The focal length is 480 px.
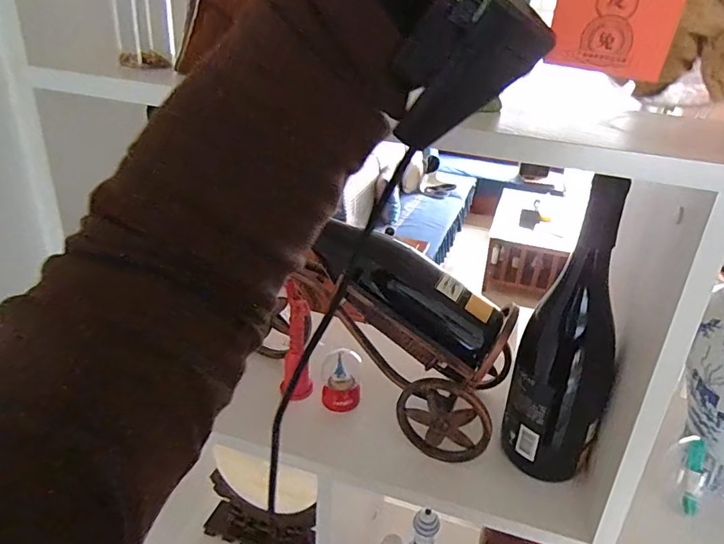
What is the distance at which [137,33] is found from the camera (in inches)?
16.44

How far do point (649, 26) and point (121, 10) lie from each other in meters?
0.409

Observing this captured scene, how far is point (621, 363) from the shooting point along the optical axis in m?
0.408

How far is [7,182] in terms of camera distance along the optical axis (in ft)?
1.396

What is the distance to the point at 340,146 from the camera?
0.716 feet

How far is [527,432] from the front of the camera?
0.443 metres

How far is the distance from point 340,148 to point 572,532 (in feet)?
1.393

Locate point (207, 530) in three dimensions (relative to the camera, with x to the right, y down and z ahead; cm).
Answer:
(-21.0, 36.4, 75.2)

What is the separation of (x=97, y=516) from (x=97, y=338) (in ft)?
0.205

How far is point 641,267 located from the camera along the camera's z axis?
1.272 feet

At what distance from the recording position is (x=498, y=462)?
0.495m

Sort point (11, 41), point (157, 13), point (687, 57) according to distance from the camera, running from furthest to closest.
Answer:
point (157, 13)
point (11, 41)
point (687, 57)

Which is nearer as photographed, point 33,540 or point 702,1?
point 33,540

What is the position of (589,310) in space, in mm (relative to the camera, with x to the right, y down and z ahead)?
(196, 31, 391)

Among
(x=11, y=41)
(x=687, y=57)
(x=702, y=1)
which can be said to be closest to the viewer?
(x=702, y=1)

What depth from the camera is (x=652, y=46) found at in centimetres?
17.8

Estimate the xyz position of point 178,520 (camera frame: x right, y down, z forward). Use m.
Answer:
(-0.245, 0.341, 0.738)

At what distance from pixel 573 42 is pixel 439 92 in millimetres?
67

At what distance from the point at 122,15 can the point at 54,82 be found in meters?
0.078

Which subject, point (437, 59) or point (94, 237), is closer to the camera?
point (437, 59)

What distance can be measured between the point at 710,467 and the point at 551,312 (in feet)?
0.696

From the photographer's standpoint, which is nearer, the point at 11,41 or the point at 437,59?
the point at 437,59

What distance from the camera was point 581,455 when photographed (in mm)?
452
